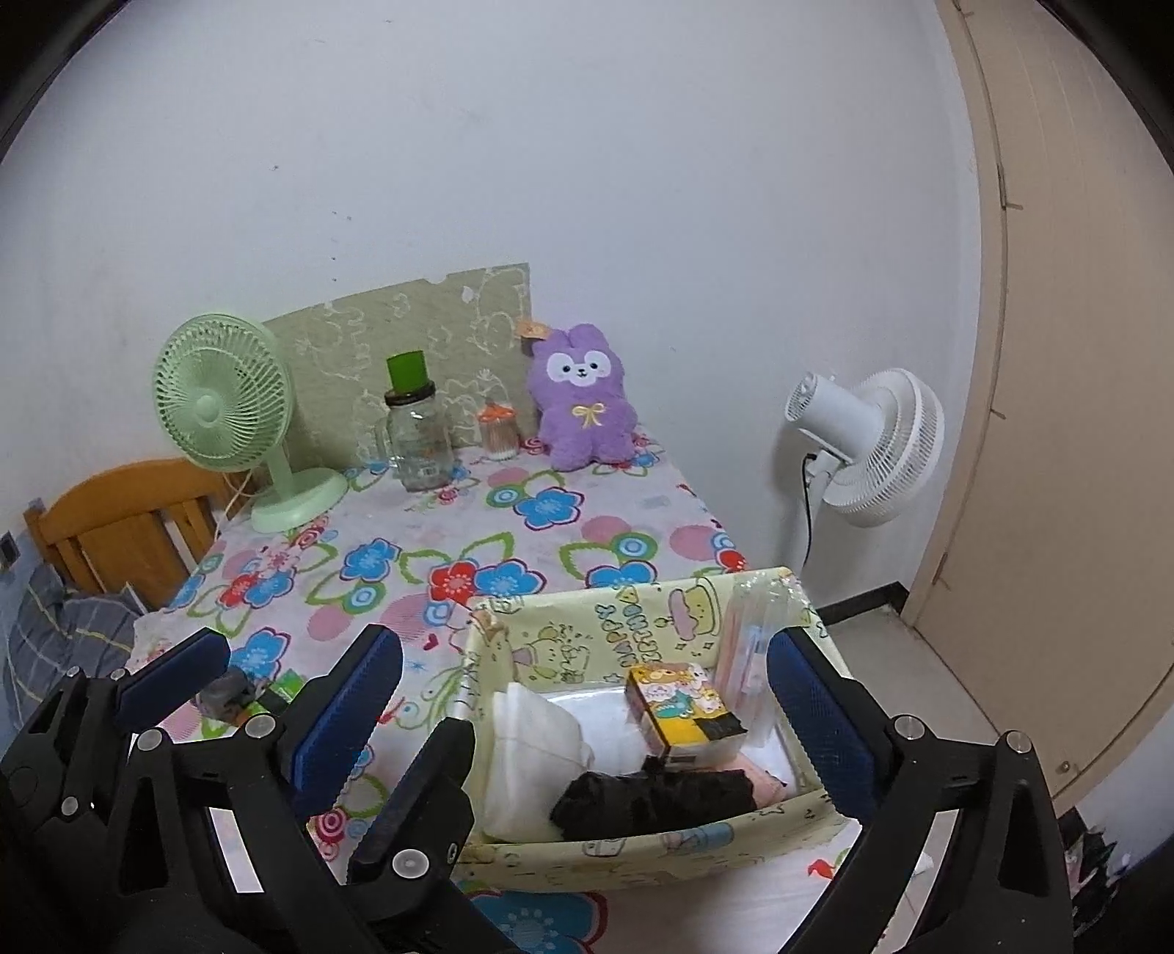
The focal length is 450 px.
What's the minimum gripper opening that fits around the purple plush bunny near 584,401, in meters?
0.125 meters.
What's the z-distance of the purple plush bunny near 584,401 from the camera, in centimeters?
60.1 centimeters.
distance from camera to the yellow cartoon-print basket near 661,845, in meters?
0.130 meters.
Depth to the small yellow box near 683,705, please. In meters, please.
0.231 meters.
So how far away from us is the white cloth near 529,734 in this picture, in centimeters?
20.9 centimeters.
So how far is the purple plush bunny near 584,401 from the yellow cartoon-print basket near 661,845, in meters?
0.541 meters.
